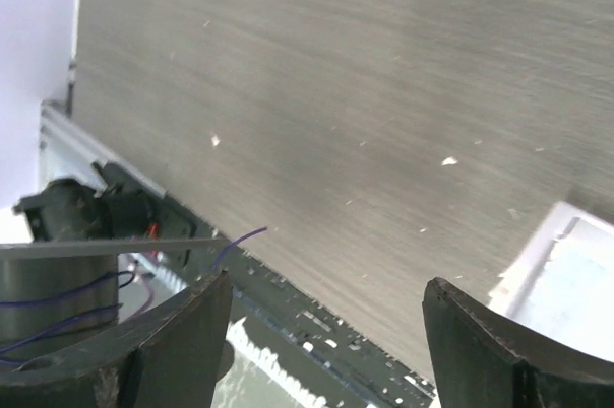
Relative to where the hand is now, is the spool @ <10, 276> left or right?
left

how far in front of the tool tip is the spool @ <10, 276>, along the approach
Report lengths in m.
0.026 metres

